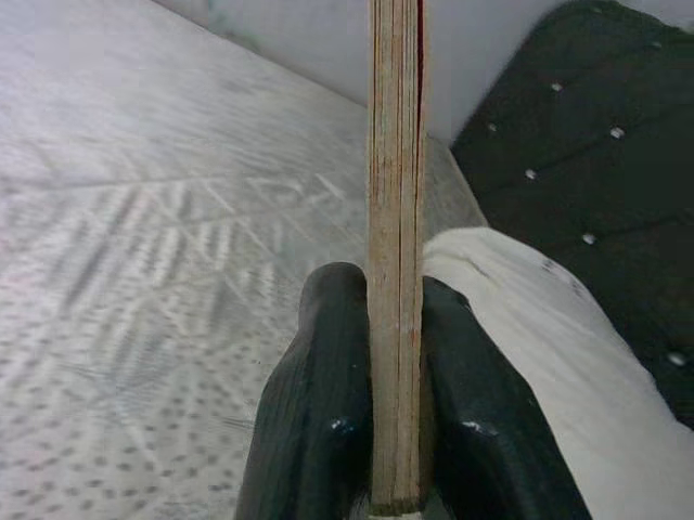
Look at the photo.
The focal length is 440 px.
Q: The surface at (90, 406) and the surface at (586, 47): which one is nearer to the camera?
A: The surface at (90, 406)
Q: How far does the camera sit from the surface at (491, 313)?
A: Approx. 62.4 cm
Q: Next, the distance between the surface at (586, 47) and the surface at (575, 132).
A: Approx. 23.6 cm
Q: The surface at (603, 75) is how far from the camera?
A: Approx. 98.3 cm
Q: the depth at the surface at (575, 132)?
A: Approx. 100.1 cm
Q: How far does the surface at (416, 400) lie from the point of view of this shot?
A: Approx. 6.6 cm
